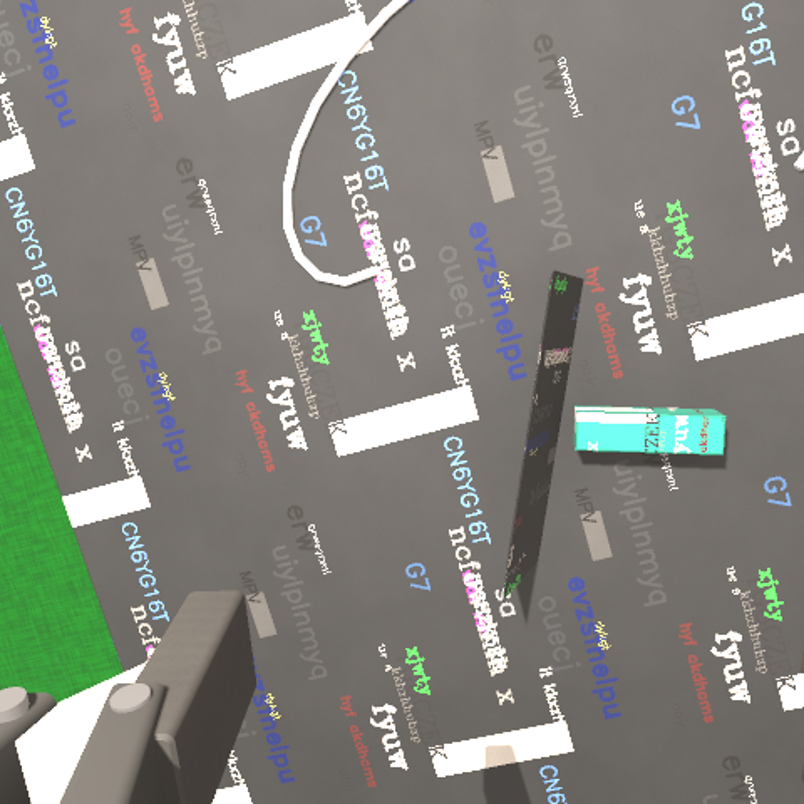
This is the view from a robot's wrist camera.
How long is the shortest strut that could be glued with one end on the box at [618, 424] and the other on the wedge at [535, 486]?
approx. 0.5 centimetres
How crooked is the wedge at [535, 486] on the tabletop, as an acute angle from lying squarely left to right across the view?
approx. 83°
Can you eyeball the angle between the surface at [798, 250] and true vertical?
approx. 90°
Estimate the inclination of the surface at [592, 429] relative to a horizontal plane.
approx. 0°
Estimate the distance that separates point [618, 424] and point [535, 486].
approx. 4.3 centimetres
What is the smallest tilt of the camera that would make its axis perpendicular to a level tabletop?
approx. 13°
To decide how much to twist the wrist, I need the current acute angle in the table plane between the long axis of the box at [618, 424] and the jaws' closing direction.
approx. 2°
